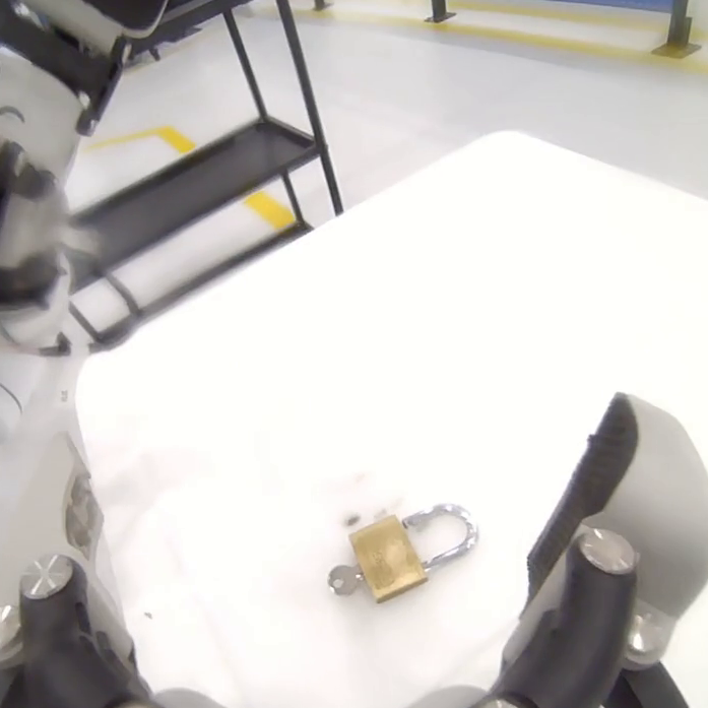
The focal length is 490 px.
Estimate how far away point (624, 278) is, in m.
0.393
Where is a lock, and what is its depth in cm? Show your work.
Location: (390, 566)
Edge pixels: (331, 587), (470, 517)
Apparent size = sqrt((470 - 331)^2 + (587 - 517)^2) = 156 px
True size: about 9.8 cm
Depth = focal length * true size / apparent size = 490 * 9.8 / 156 = 30.8 cm
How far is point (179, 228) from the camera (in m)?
1.114
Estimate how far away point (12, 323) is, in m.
0.234
